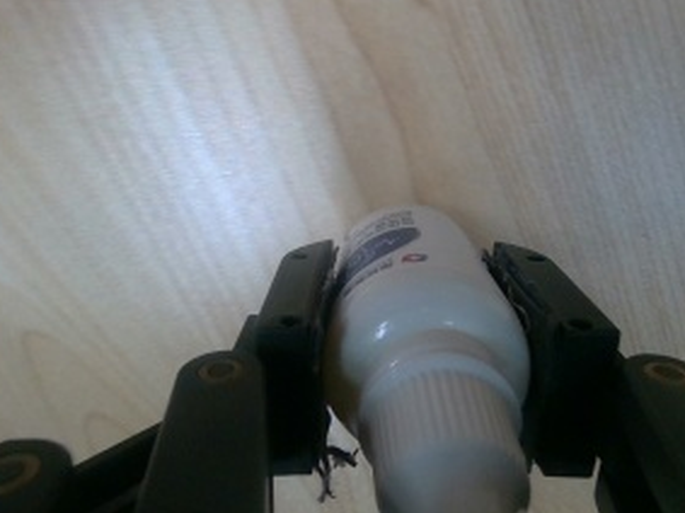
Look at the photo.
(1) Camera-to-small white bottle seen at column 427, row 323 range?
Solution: It's about 2.9 inches away.
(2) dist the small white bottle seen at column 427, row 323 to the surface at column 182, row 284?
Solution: It comes to 3.3 inches.
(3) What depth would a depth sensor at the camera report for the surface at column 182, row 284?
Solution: Somewhere near 5.5 inches.
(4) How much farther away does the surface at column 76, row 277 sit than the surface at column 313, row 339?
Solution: Around 2.5 inches deeper.
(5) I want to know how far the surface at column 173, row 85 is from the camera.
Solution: It's roughly 4.8 inches from the lens.
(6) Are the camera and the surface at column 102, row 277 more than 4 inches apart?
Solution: Yes
